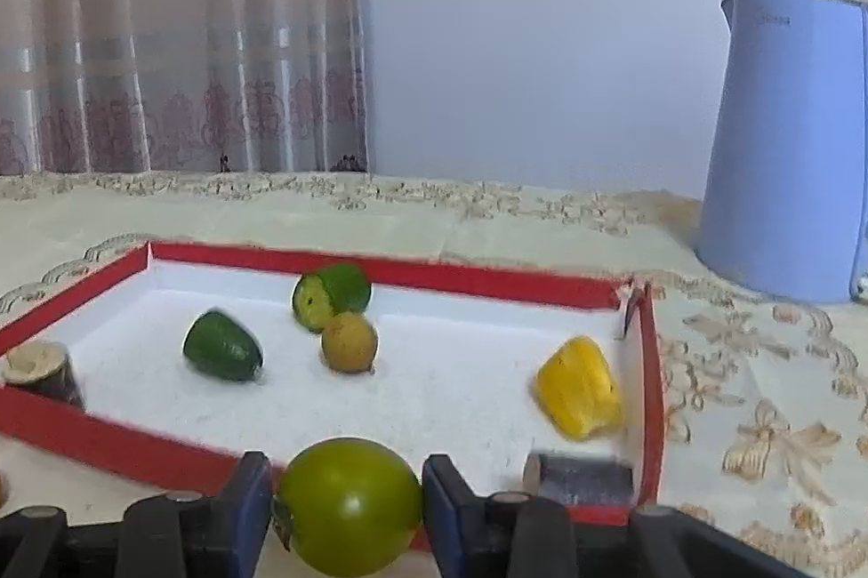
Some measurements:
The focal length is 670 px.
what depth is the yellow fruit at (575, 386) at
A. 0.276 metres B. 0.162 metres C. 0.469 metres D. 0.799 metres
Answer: A.
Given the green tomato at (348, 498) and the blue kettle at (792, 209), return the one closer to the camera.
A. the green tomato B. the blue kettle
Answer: A.
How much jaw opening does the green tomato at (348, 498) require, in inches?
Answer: 1.1 inches
